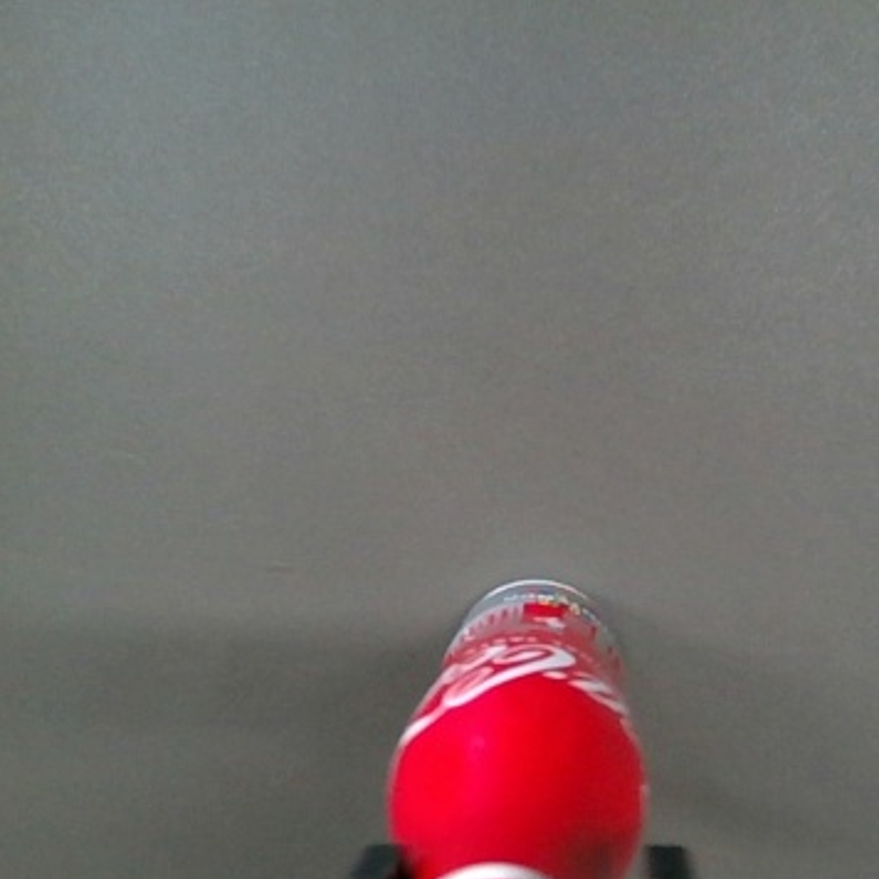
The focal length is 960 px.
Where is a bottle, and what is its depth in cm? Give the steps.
Pixel: (517, 791)
Opposite edges: (405, 853), (627, 863)
Apparent size = √((627 − 405)² + (863 − 853)²) = 222 px
Actual size ≈ 3.6 cm
Depth = focal length × actual size / apparent size = 960 × 3.6 / 222 = 15.6 cm
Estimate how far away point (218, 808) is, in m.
0.30
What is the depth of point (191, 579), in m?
0.29
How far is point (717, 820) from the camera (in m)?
0.30
